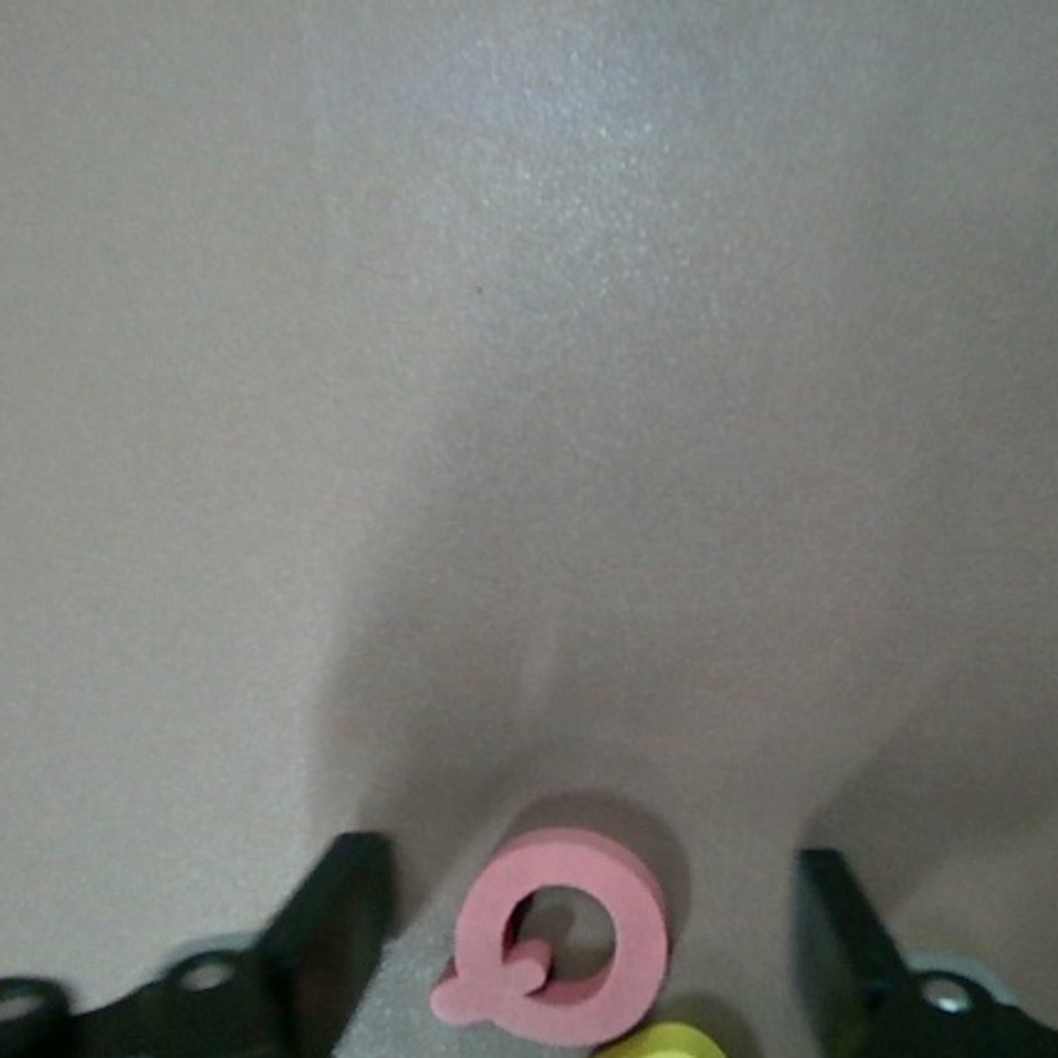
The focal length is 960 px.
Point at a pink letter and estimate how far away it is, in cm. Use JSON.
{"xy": [495, 980], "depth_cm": 14.5}
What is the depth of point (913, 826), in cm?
14.6
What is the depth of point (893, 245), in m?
0.142
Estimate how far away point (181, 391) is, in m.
0.150
